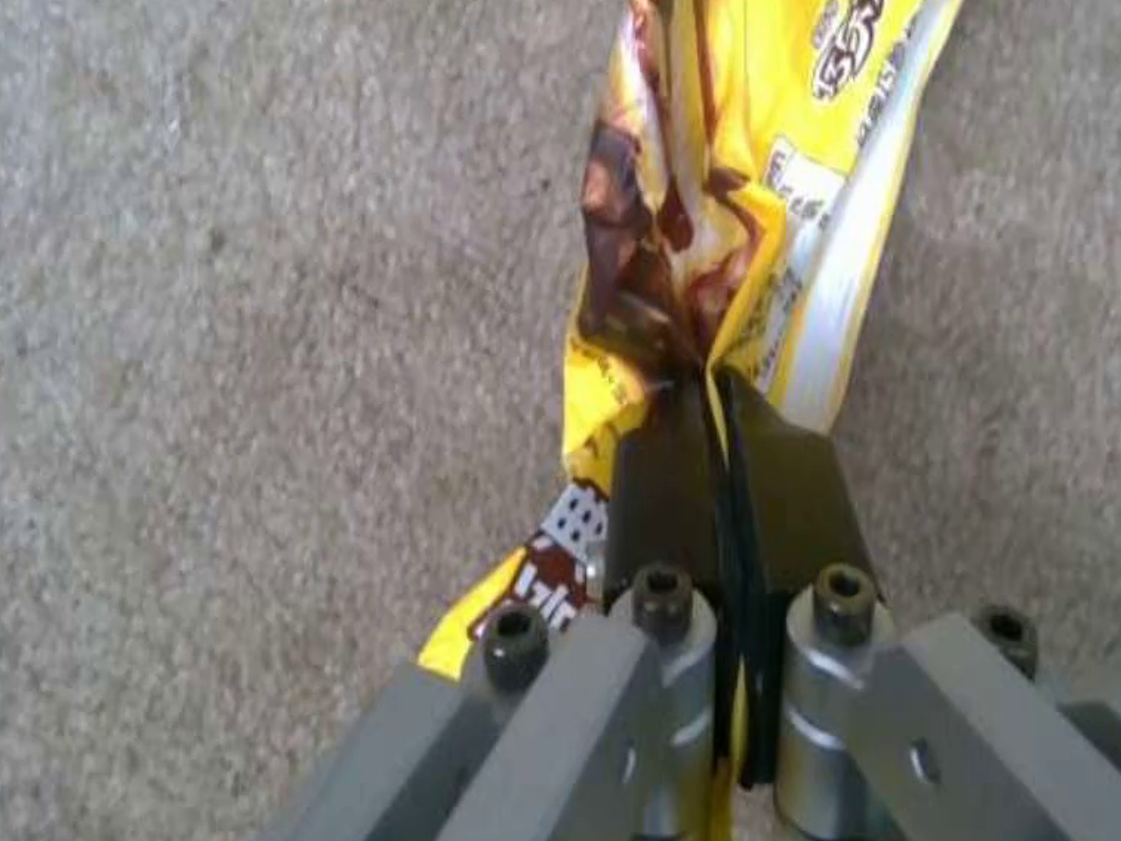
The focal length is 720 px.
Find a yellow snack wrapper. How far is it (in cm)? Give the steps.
Location: (790, 14)
Edge pixels: (585, 231), (859, 322)
Apparent size = √((859 − 585)² + (322 − 231)²) = 289 px
Real size ≈ 5.5 cm
Distance = focal length × real size ÷ apparent size = 720 × 5.5 ÷ 289 = 13.7 cm
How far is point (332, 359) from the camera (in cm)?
15.2
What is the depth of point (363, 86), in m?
0.161
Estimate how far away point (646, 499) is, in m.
0.110
